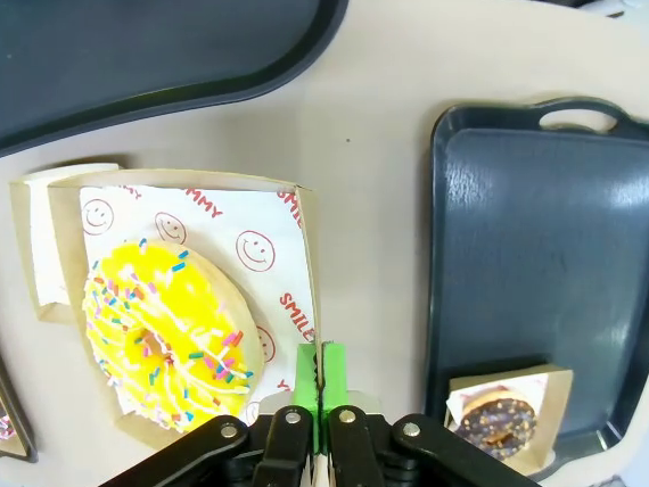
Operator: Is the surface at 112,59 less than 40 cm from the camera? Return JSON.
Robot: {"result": true}
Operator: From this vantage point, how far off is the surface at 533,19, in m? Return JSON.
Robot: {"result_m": 0.291}
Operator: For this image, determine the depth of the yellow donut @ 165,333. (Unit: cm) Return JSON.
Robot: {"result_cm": 15.5}
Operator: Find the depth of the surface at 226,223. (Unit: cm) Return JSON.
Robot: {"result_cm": 14.9}
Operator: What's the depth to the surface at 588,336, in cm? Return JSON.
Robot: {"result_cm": 36.7}
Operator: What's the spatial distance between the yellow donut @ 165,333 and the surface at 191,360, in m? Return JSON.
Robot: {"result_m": 0.015}
